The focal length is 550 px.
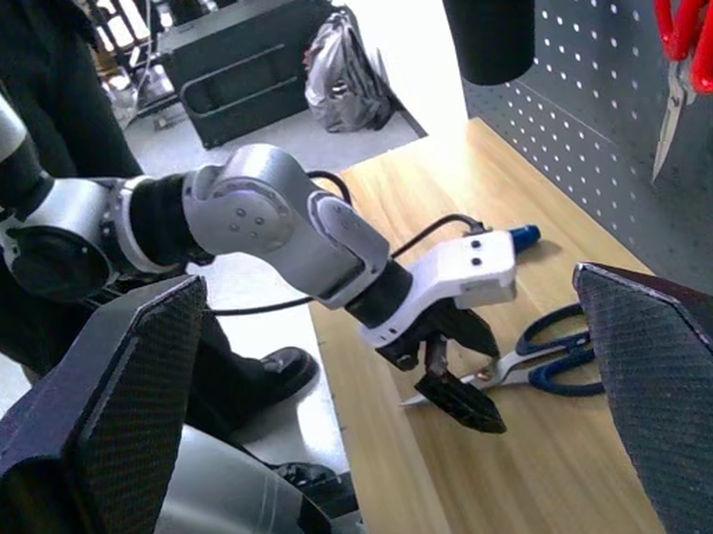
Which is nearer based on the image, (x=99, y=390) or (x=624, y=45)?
(x=99, y=390)

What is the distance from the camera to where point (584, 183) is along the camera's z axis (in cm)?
51.0

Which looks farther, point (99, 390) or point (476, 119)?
point (476, 119)

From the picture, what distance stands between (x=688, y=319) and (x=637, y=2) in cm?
33.4

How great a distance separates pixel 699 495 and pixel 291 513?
1.578 ft

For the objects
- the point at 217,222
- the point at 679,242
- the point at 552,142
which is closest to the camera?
the point at 217,222

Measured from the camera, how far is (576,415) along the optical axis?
1.233ft

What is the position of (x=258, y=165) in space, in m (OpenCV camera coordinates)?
(-0.058, -0.060, 0.320)

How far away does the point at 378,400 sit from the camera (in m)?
0.429

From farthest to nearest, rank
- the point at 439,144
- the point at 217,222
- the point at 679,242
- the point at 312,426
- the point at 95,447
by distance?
1. the point at 312,426
2. the point at 439,144
3. the point at 679,242
4. the point at 217,222
5. the point at 95,447

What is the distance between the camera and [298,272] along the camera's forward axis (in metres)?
0.347

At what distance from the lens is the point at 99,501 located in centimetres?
6.2

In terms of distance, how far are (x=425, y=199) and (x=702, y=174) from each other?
309mm

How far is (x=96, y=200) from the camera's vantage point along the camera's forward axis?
0.350m

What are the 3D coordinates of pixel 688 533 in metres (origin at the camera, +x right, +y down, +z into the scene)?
(0.044, 0.036, 0.075)

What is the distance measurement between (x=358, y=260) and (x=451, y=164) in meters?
0.352

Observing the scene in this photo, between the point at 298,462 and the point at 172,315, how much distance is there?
1.046 metres

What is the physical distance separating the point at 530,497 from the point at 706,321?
0.310m

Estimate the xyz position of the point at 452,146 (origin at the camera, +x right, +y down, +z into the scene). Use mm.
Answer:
(121, -152, 689)

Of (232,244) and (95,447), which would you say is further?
(232,244)

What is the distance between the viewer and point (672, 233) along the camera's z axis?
0.403 meters

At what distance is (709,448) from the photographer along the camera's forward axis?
0.228 feet

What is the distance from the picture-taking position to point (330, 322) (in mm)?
514
